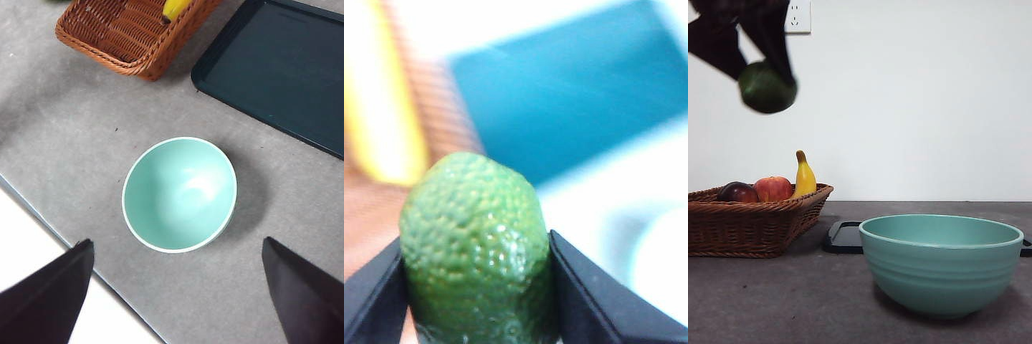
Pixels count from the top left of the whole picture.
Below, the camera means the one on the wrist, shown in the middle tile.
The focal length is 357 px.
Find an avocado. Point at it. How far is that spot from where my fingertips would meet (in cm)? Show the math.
Where the fingertips would meet: at (484, 241), depth ≈ 12.3 cm
Avocado: at (474, 261), depth ≈ 8.8 cm
Ahead = object depth − fingertip depth = 8.8 − 12.3 = -3.5 cm
Right of the fingertips ≈ -0.3 cm
Down from the fingertips ≈ -0.4 cm
Straight-line distance = √(ahead² + right² + down²) = √((-3.5)² + (-0.3)² + (-0.4)²) = 3.5 cm
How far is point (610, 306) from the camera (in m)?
0.076
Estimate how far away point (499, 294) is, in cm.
8.9
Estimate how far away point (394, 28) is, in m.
0.318
